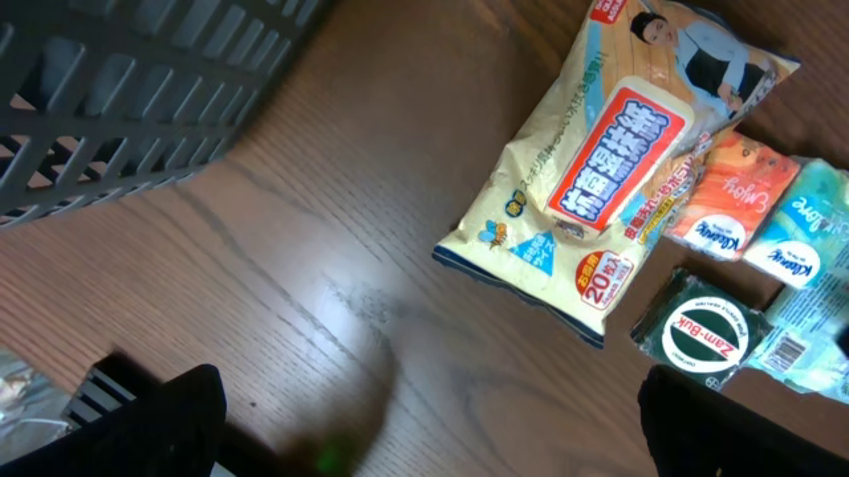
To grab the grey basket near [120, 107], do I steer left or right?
Pretty sure it's left.
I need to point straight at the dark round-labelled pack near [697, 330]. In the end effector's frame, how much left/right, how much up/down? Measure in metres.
You'd move 0.182 m right and 0.110 m down.
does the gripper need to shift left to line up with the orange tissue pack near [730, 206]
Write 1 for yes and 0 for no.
0
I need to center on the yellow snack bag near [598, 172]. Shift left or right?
Right, as far as I can tell.
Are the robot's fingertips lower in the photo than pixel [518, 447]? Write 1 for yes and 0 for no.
0.
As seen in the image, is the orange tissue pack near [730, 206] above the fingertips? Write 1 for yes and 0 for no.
1.
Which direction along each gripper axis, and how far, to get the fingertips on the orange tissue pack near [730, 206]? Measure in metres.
Move the gripper 0.189 m right, 0.026 m down and 0.179 m forward.
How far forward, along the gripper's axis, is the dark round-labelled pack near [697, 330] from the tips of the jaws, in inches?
The dark round-labelled pack near [697, 330]: 6.4 in.
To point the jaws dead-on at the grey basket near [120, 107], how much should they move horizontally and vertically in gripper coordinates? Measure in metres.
The alignment correction needed for the grey basket near [120, 107] in gripper coordinates is 0.122 m left and 0.045 m up.
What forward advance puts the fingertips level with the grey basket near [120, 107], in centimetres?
The grey basket near [120, 107] is 10.5 cm ahead.
